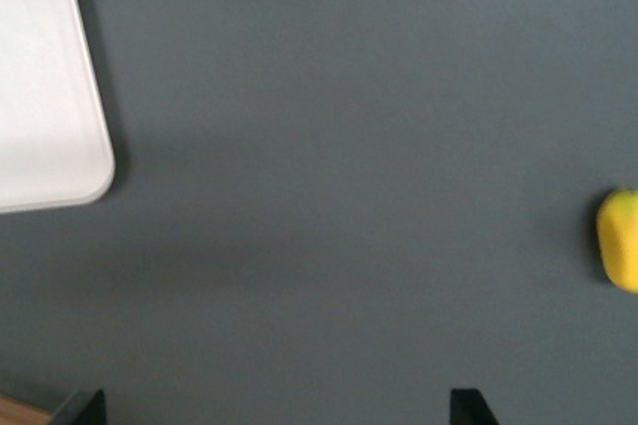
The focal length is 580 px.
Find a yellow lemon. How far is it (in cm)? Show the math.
Pixel: (635, 223)
Edge pixels: (637, 189), (637, 292)
Span in pixels = 292 - 189 = 103 px
True span ≈ 7.8 cm
Depth = focal length × true span / span in pixels = 580 × 7.8 / 103 = 43.9 cm
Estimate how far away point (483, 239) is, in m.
0.47
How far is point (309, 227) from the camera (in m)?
0.46
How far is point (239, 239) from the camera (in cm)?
46.9
